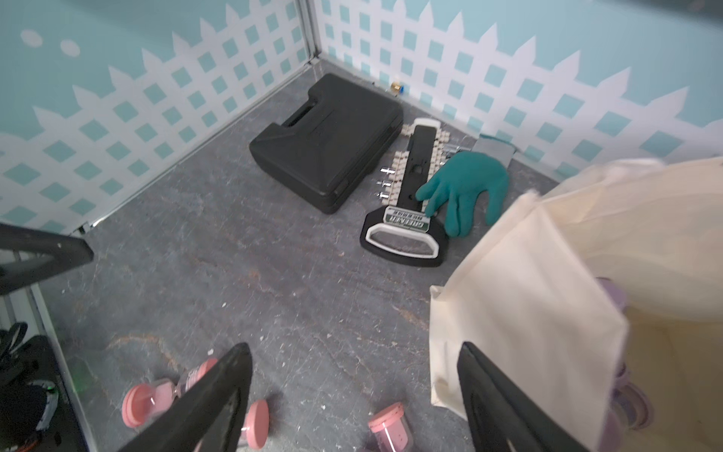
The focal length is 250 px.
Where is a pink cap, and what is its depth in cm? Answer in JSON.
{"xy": [390, 415], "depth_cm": 27.1}
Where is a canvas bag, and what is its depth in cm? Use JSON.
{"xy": [629, 223], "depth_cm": 18.4}
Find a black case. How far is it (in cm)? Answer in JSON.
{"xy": [317, 153], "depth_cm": 42.1}
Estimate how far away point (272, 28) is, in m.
0.614
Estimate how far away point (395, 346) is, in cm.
33.8
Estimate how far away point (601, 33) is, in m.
0.322
